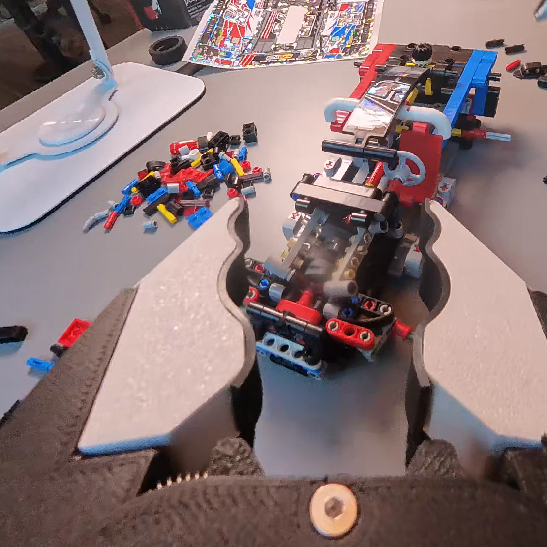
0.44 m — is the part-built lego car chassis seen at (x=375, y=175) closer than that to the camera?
yes
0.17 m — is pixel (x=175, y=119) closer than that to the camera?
no
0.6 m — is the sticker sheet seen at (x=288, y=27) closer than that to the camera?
yes
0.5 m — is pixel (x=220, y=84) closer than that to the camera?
yes
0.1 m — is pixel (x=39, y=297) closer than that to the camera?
no
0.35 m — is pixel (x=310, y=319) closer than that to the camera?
yes
